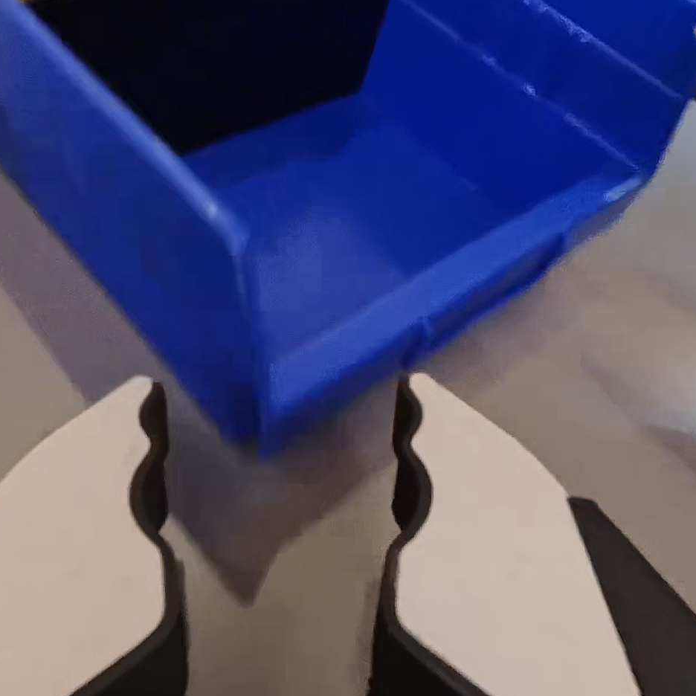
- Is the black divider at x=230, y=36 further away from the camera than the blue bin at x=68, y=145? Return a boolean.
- true
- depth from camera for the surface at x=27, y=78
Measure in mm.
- 164mm
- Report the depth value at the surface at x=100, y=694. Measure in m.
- 0.057m
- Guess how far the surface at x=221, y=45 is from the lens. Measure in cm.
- 25.1cm
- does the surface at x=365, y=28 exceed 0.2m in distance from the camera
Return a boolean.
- true
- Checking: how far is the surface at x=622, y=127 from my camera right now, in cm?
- 26.3cm
